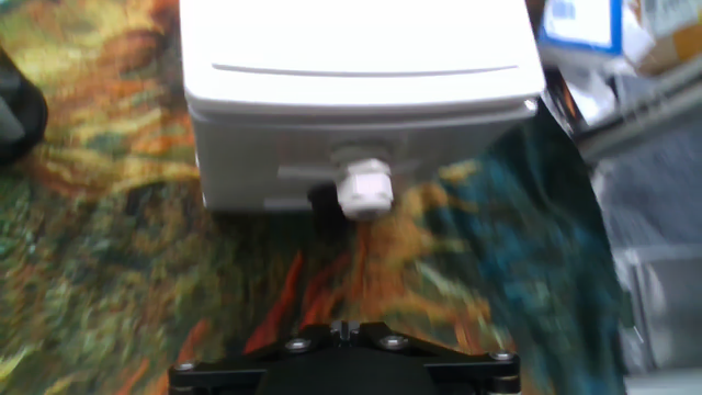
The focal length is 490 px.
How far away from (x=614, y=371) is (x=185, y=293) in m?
0.359

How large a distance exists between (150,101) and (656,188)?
1.492ft

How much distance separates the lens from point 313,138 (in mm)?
230

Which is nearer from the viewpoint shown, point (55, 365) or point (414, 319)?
point (55, 365)

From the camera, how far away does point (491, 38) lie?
0.239 metres

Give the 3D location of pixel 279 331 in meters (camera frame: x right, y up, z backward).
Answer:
(-0.057, -0.105, -0.374)

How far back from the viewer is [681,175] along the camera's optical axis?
47.0 centimetres

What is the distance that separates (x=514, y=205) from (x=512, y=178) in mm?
26

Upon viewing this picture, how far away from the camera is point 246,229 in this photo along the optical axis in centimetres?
38.5

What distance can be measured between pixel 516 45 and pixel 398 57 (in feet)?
0.204

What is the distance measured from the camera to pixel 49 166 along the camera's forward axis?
36.4 cm

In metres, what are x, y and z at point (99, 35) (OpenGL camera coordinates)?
(-0.205, 0.126, -0.399)

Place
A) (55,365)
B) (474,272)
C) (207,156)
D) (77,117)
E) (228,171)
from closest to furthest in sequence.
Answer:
(207,156) → (228,171) → (55,365) → (77,117) → (474,272)

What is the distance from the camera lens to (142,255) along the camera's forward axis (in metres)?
0.364

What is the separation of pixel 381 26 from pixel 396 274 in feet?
0.761

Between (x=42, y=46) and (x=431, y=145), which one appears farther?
(x=42, y=46)

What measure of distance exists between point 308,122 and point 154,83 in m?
0.238

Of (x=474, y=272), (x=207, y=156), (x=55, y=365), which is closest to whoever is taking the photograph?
(x=207, y=156)

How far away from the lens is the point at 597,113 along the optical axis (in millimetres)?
490

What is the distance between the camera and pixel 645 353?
0.430 metres

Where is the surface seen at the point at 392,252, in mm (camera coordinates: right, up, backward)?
(31, -50, -410)

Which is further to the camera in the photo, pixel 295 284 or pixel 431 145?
pixel 295 284

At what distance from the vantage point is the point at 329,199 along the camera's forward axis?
12.61 inches
